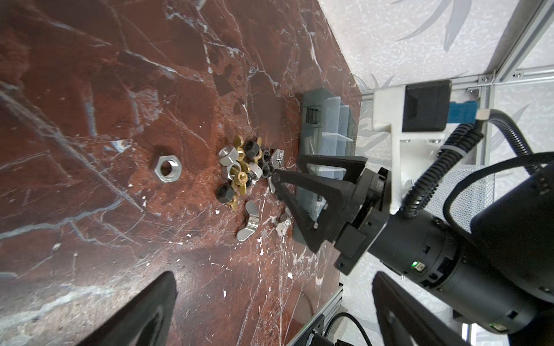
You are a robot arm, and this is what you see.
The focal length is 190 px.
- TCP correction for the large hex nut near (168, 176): 103 mm to the left, 1 mm up
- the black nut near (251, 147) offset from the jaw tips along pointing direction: 199 mm
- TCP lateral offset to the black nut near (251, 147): 34 mm to the left
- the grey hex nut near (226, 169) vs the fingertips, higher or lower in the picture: higher
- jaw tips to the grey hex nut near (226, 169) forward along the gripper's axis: 156 mm
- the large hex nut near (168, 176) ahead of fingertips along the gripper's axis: 104 mm
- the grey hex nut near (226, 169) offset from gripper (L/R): 61 mm to the left
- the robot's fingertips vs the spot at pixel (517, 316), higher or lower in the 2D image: higher
